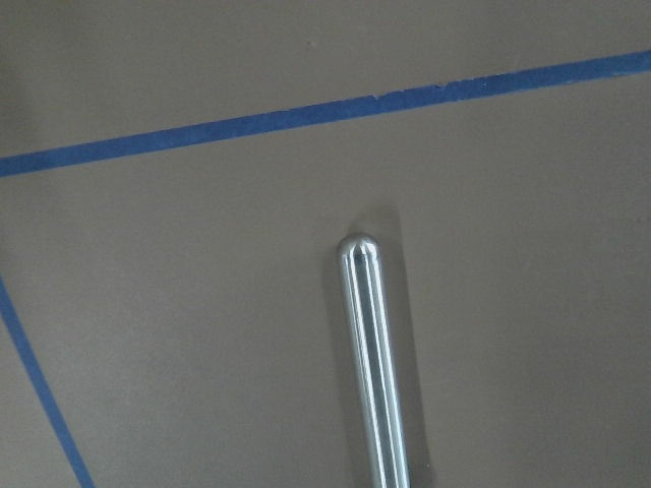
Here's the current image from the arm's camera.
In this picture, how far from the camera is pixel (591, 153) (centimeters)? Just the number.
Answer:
24.2
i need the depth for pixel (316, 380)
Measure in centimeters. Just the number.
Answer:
29.9
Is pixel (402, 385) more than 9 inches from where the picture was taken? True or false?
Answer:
true
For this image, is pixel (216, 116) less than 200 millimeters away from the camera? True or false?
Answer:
false
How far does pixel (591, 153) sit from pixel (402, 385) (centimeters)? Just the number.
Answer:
17.1
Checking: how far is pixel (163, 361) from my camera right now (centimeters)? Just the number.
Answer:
29.7
